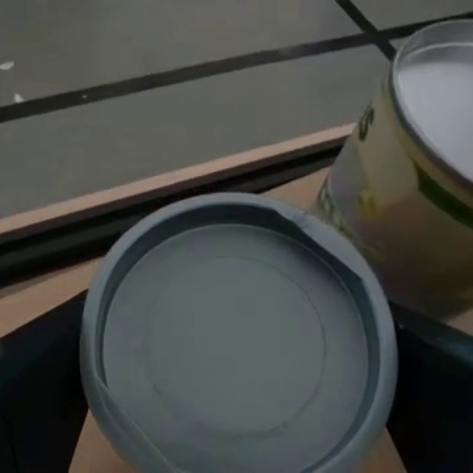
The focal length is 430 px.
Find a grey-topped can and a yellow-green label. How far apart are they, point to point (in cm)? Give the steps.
Grey-topped can: pixel (234, 343), depth: about 9.0 cm
Yellow-green label: pixel (457, 197), depth: about 9.1 cm
Offset across the image: about 5.8 cm
Depth offset = 9.1 - 9.0 = 0.1 cm
Straight-line distance = sqrt(offset across the image^2 + depth offset^2) = sqrt(5.8^2 + 0.1^2) = 5.8 cm
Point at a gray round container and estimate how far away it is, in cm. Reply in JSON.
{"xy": [92, 396], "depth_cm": 8.2}
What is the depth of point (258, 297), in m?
0.094
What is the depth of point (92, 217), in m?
0.219
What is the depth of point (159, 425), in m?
0.083
